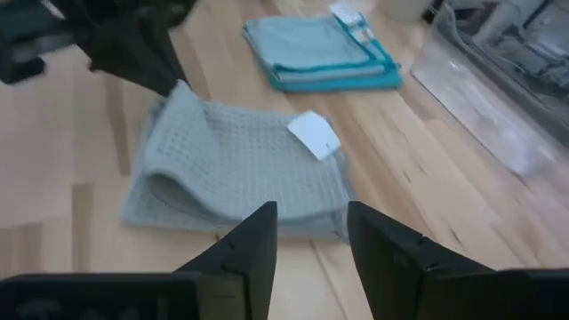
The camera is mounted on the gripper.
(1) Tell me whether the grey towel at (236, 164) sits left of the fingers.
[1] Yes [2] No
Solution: [1]
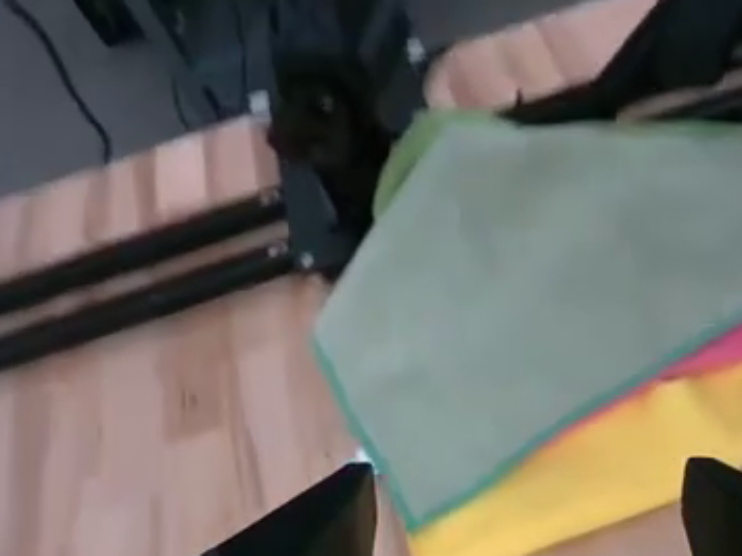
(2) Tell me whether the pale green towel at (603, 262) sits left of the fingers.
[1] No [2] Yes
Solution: [1]
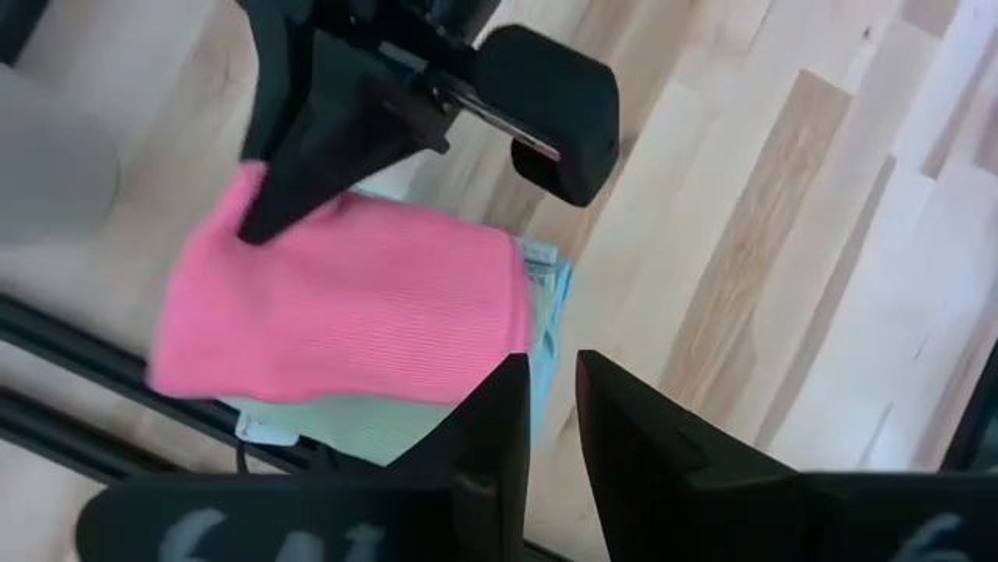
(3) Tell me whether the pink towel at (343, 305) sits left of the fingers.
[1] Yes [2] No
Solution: [1]
